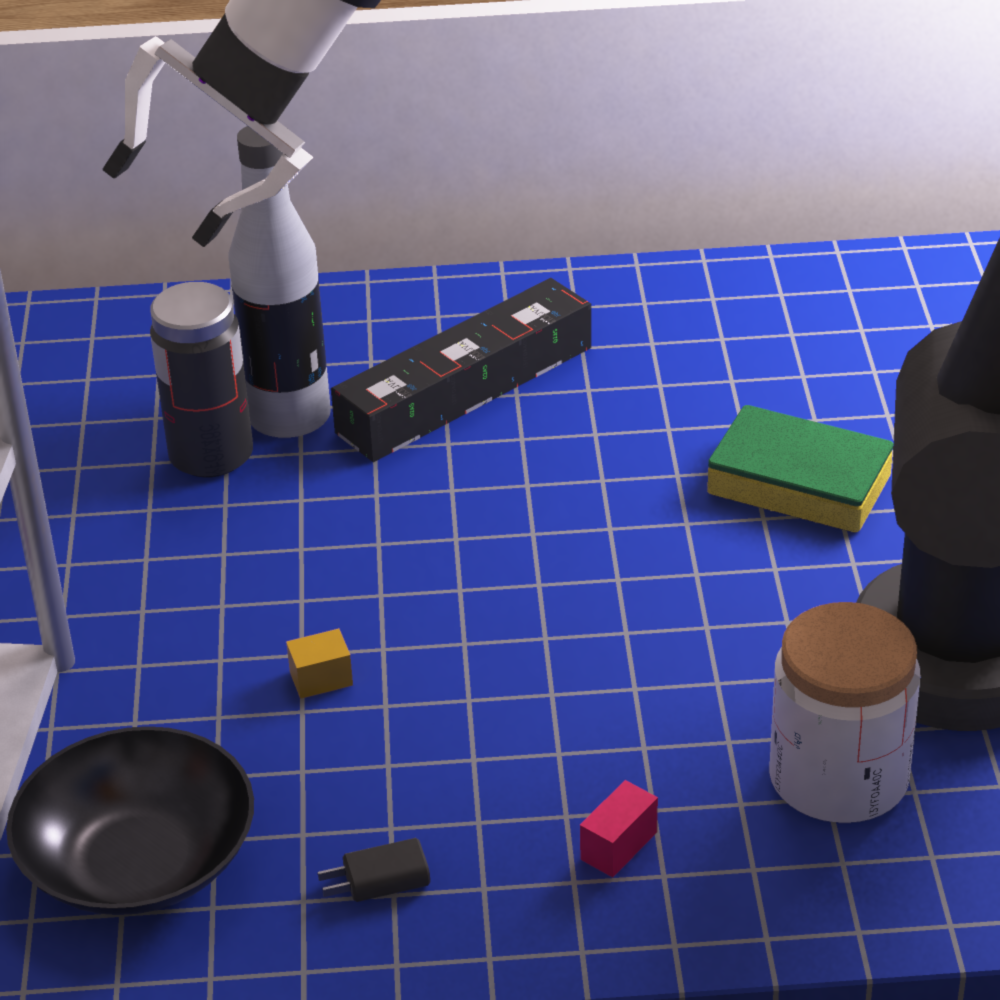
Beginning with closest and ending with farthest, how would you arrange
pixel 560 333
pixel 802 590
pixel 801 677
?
pixel 801 677
pixel 802 590
pixel 560 333

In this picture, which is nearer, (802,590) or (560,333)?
(802,590)

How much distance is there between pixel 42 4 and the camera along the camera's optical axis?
3.764 m

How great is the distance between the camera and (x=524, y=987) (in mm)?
1378

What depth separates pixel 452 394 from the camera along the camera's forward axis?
5.780 feet

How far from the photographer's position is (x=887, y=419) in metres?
1.763

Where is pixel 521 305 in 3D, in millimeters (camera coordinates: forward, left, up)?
(1813, -16, 142)

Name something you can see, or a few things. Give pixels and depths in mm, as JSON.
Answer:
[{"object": "jar", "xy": [844, 712], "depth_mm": 1405}]

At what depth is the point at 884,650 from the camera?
4.656ft

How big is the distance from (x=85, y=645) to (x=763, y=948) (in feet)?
1.617

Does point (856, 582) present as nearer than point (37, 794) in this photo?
No

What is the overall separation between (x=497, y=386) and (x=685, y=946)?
20.71 inches

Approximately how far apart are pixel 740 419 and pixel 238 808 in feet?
1.568

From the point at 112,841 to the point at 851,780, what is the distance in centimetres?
43.5

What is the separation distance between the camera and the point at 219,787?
4.839ft

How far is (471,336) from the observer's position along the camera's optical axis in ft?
5.856

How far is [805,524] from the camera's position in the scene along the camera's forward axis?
167.7 centimetres

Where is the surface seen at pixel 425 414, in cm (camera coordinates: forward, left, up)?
(175.3, 5.3, 6.0)
